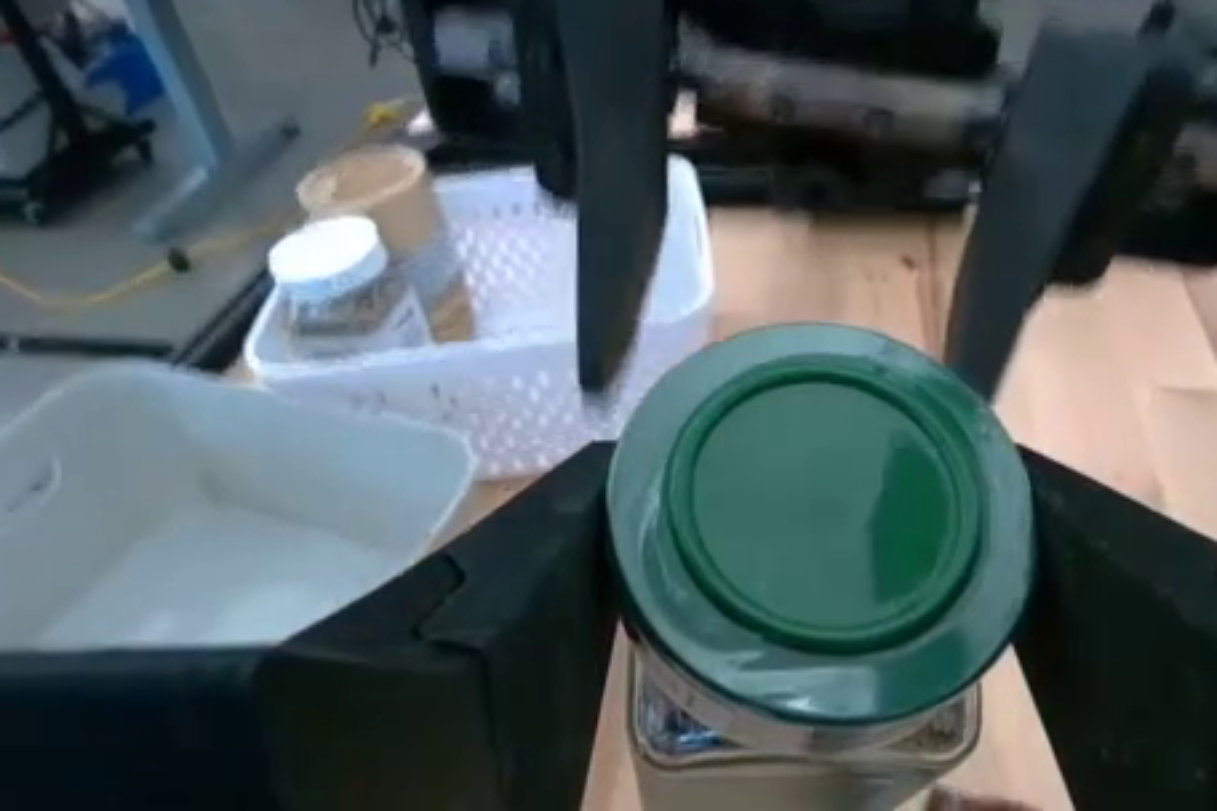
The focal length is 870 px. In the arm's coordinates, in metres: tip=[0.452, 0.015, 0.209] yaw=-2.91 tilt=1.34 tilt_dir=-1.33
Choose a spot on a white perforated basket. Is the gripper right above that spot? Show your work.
White perforated basket: pixel (489, 385)
Where the gripper would land: (810, 489)
Offset right in the picture: about -0.106 m
Offset up in the picture: about 0.181 m
Picture right, in the arm's axes = (cos(yaw), sin(yaw)) = (cos(-2.91), sin(-2.91)) = (-0.973, -0.230)
Picture up, in the arm's axes = (-sin(yaw), cos(yaw)) = (0.230, -0.973)
Move = offset right * picture right + offset up * picture up = -0.106 * (-0.973, -0.230) + 0.181 * (0.230, -0.973) = (0.145, -0.152) m
Target = tip + move = (0.452, 0.015) + (0.145, -0.152) = (0.597, -0.137) m
Length of the move = sqrt(0.145^2 + (-0.152)^2) = 0.210 m
Lined up (within 0.02 m)? 0.210 >= 0.02, so no
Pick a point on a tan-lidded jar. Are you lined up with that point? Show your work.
Tan-lidded jar: pixel (369, 182)
Where the gripper would land: (810, 489)
Offset right in the picture: about -0.178 m
Offset up in the picture: about 0.287 m
Picture right, in the arm's axes = (cos(yaw), sin(yaw)) = (cos(-2.91), sin(-2.91)) = (-0.973, -0.230)
Picture up, in the arm's axes = (-sin(yaw), cos(yaw)) = (0.230, -0.973)
Move = offset right * picture right + offset up * picture up = -0.178 * (-0.973, -0.230) + 0.287 * (0.230, -0.973) = (0.239, -0.238) m
Target = tip + move = (0.452, 0.015) + (0.239, -0.238) = (0.691, -0.223) m
Length of the move = sqrt(0.239^2 + (-0.238)^2) = 0.337 m
Lined up (within 0.02 m)? 0.337 >= 0.02, so no
